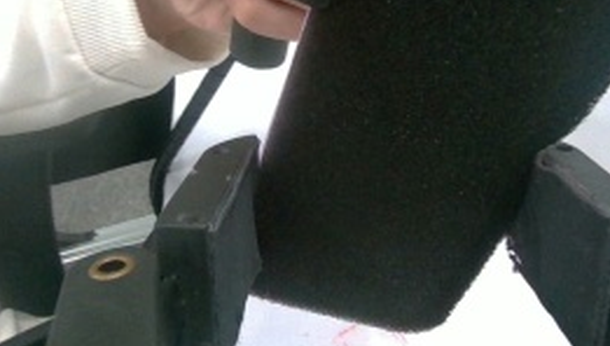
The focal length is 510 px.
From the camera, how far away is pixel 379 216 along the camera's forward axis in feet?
0.312

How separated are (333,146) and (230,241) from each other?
24mm

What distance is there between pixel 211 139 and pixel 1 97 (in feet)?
0.439

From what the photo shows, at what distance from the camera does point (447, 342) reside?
8.10 inches

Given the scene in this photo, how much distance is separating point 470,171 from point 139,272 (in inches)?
2.22

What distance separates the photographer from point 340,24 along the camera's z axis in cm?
7.6

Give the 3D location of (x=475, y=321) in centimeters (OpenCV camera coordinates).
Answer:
(7.1, 6.2, 21.0)

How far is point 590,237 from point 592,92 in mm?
23

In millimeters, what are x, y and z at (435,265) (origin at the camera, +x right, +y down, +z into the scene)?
(26, 18, 100)

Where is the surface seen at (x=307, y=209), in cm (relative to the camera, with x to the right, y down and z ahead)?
(0.1, 0.7, 9.6)

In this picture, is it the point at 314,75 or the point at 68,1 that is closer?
the point at 314,75

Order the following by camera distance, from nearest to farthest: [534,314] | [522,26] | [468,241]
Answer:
[522,26], [468,241], [534,314]

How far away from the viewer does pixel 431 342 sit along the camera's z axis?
0.207 meters

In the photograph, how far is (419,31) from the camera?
7.5 cm

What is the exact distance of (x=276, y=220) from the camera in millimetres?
99

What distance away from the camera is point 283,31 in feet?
0.608

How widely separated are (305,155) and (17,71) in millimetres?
233

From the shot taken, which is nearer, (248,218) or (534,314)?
(248,218)

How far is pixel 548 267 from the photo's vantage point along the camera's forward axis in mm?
83

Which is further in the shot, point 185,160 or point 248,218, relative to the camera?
point 185,160

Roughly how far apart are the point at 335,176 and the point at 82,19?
0.637 ft

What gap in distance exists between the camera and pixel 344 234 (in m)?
0.097

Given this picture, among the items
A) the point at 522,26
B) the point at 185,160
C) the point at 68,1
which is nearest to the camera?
the point at 522,26
